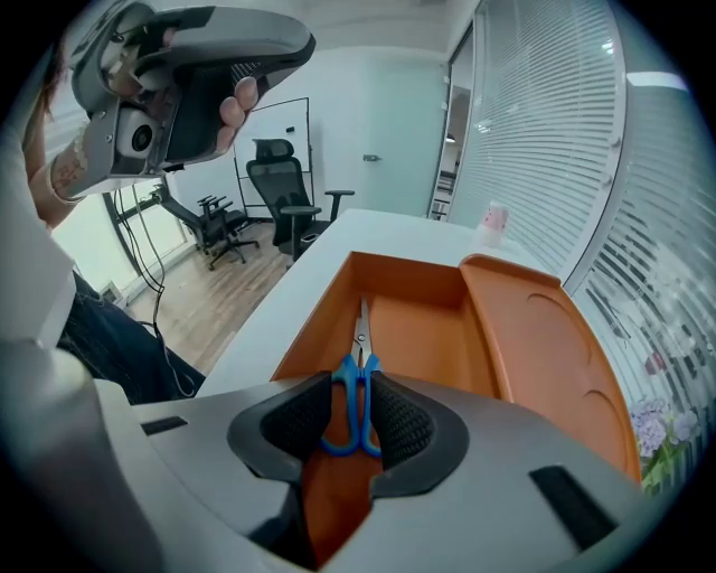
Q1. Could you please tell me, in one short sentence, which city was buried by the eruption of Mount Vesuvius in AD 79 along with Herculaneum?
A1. Pompeii was buried along with Herculaneum.

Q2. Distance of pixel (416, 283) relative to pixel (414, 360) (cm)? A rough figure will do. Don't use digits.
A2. eight centimetres

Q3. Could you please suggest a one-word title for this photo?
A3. Gripping

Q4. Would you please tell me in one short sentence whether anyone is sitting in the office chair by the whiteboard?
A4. No, that chair is empty.

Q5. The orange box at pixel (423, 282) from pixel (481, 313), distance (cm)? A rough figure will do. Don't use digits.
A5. eight centimetres

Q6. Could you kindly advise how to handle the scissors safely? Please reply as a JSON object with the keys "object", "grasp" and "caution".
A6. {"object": "scissors", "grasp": "Hold them by the handles with the blades closed.", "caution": "Keep the pointed tips directed away from people."}

